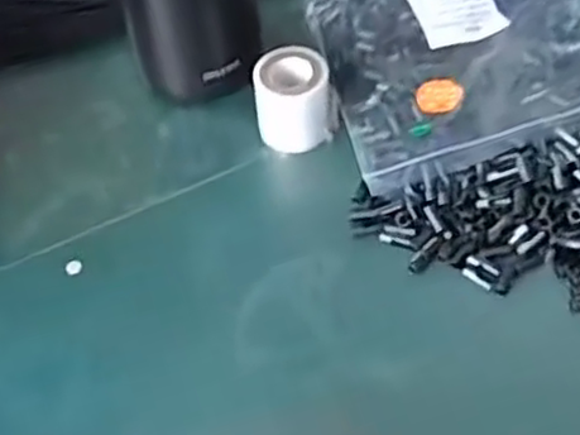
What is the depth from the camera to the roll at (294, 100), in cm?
51.9
